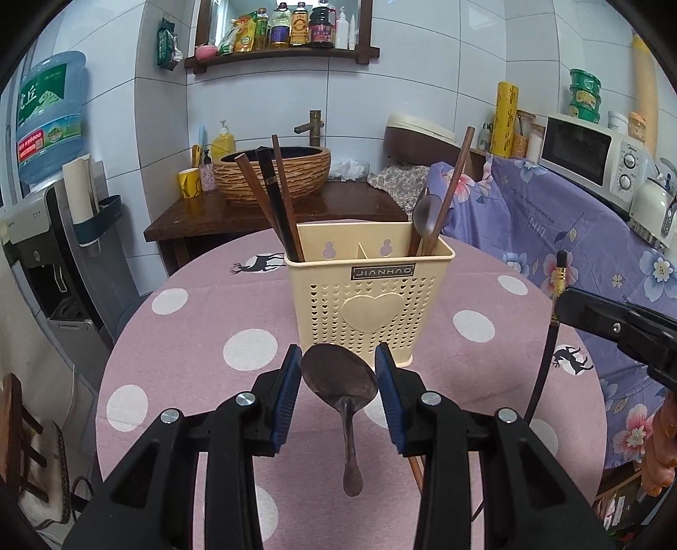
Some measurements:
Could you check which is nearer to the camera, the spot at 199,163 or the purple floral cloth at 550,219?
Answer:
The purple floral cloth at 550,219
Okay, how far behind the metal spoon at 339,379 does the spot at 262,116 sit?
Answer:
Around 72.4 centimeters
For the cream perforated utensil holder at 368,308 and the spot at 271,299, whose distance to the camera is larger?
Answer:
The spot at 271,299
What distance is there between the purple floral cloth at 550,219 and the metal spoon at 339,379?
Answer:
Around 88.3 centimeters
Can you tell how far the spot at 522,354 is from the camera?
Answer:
Around 29.8 centimeters
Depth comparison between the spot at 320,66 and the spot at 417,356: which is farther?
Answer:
The spot at 320,66
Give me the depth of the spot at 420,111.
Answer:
Around 91.0 centimeters
